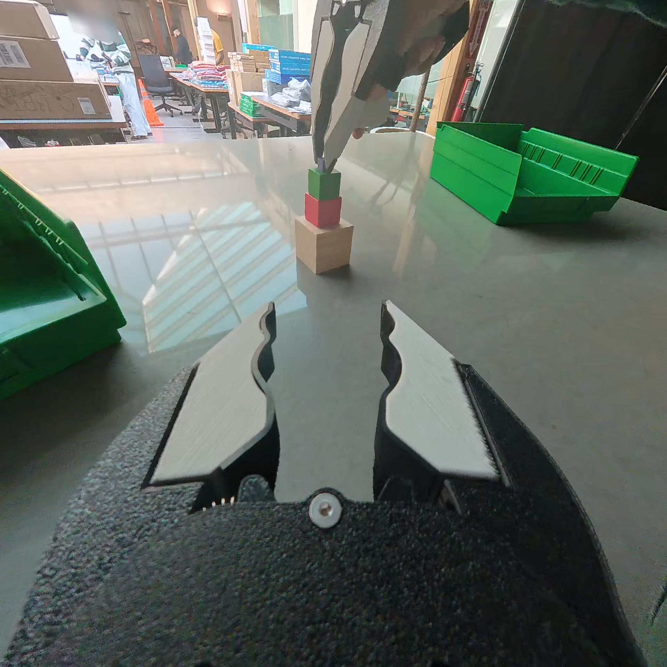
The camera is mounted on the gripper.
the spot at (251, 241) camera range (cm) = 38.7
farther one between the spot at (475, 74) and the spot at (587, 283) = spot at (475, 74)
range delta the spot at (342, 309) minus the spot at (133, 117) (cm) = -409.9
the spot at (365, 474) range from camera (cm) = 17.9
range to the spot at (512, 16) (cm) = 79.8
